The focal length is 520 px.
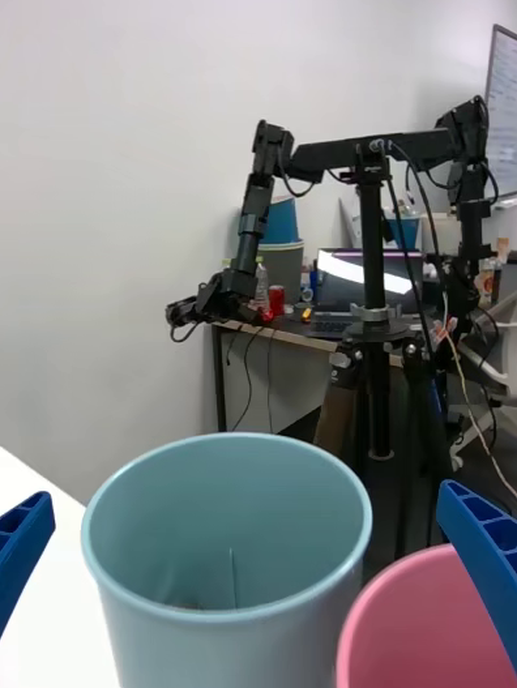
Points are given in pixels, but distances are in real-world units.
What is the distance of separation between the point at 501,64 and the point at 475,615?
11.008ft

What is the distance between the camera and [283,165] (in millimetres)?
752

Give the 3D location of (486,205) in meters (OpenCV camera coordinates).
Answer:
(0.338, -0.205, 0.773)

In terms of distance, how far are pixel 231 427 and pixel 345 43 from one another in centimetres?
171.6

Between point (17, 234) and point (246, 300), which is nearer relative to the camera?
point (246, 300)

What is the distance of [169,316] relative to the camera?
89.4cm

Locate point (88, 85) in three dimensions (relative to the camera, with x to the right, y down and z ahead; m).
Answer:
(-0.464, -0.704, 1.389)

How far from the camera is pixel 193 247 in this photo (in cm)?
178.8

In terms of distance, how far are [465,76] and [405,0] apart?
895mm

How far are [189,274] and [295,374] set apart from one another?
81.3 cm

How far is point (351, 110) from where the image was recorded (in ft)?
7.765

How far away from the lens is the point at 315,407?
8.431ft

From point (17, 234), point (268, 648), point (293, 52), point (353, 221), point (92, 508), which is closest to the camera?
point (268, 648)

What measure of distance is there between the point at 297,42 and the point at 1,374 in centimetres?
163.8

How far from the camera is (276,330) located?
167.1cm

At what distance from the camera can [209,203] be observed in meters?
1.807

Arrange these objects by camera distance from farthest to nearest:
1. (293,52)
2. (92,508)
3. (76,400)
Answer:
(293,52) > (76,400) > (92,508)

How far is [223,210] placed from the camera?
1864 millimetres

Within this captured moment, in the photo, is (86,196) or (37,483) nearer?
(37,483)

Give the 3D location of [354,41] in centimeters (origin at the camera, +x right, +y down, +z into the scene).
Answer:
(42.3, -134.0, 229.5)

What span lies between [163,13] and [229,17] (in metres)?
0.285

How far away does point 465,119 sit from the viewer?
0.738m
